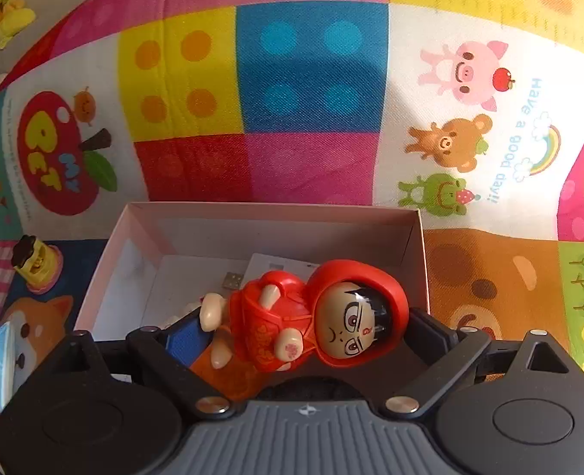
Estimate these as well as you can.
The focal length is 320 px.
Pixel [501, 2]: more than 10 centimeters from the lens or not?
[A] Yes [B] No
A
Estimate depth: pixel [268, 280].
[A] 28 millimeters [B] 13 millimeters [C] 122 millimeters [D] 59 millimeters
C
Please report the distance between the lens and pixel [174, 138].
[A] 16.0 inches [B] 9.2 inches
B
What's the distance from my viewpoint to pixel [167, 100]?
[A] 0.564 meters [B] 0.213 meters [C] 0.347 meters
B
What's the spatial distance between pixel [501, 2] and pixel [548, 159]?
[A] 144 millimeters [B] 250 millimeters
A
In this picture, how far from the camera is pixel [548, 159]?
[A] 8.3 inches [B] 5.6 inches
A
